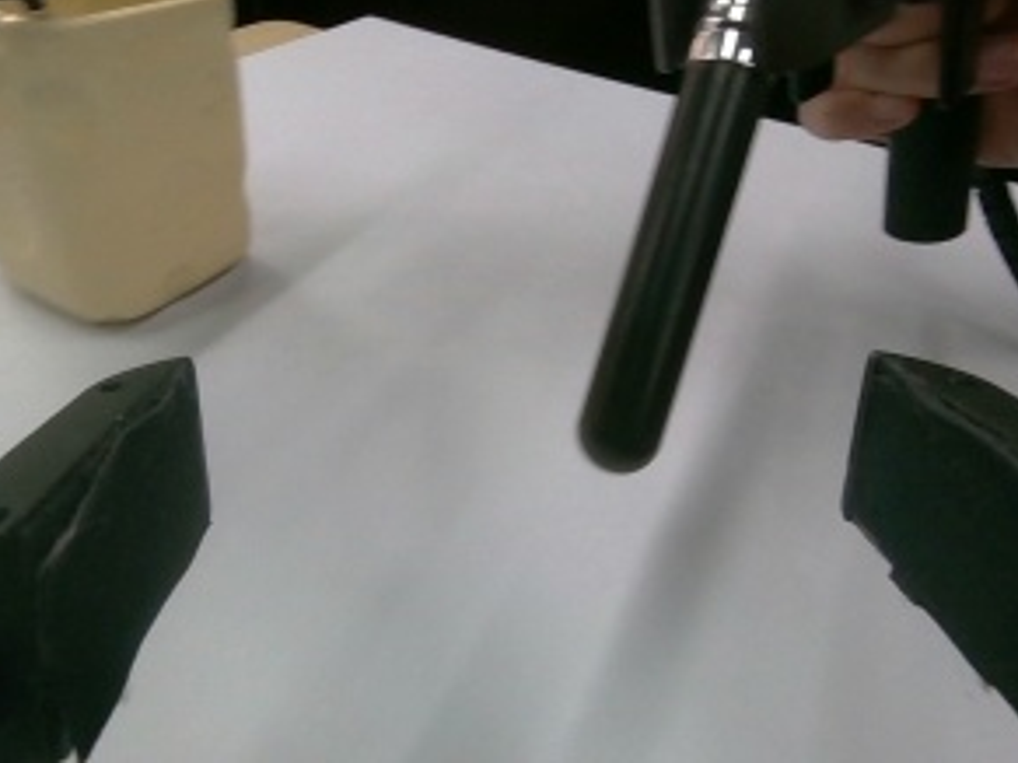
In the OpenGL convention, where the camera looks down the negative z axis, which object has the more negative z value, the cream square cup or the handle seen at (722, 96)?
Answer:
The cream square cup
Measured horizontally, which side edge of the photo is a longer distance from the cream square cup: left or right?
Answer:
Right
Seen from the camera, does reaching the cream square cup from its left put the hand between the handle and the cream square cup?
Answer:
No
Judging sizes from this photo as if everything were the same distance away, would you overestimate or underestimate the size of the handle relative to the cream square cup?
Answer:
Overestimate
